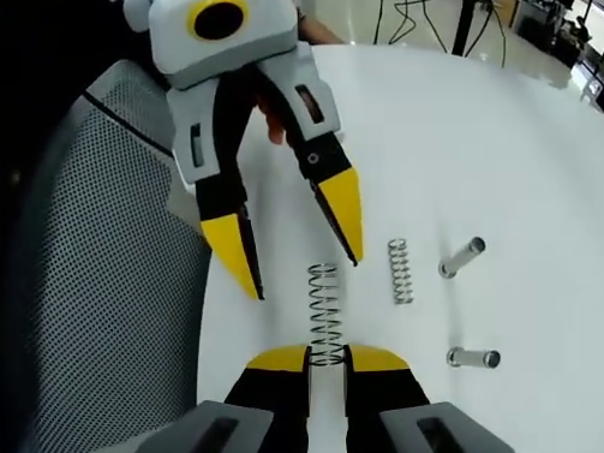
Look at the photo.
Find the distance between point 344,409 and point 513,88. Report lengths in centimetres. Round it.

55

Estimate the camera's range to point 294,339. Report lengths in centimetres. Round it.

18

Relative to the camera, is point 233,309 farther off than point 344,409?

Yes

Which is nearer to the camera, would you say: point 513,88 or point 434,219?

point 434,219

